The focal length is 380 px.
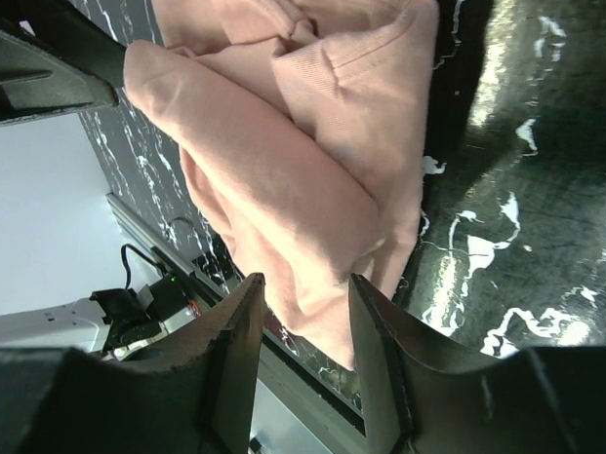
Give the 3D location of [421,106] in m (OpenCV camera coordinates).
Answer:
(0.045, -0.045, 0.143)

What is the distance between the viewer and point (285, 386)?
50.9 centimetres

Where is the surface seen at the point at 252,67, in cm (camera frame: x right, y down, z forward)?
(-2.8, -8.8, 21.0)

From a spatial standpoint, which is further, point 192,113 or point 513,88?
point 192,113

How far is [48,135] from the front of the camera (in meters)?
0.68

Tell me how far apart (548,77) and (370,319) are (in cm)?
10.4

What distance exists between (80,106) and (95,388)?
9.67 inches

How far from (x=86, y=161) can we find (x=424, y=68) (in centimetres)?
77.1

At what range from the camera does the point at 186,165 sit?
0.991 feet

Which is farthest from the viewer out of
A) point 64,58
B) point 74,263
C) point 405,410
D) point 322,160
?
point 74,263

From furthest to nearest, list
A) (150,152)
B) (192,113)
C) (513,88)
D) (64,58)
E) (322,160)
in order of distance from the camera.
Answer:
(150,152), (64,58), (192,113), (322,160), (513,88)

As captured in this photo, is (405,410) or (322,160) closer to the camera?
(405,410)

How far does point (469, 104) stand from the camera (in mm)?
152

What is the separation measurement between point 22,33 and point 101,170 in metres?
0.61

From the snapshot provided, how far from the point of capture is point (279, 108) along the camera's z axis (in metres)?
0.21

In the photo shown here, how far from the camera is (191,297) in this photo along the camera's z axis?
2.068 feet

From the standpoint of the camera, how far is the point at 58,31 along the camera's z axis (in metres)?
0.27

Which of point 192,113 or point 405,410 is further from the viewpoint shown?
point 192,113

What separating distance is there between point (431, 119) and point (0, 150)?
0.74 metres

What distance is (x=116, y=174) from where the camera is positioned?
648 millimetres

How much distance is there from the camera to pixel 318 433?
500 mm

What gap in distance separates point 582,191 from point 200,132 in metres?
0.17

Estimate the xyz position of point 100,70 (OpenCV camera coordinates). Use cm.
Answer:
(-14.6, -11.3, 27.6)
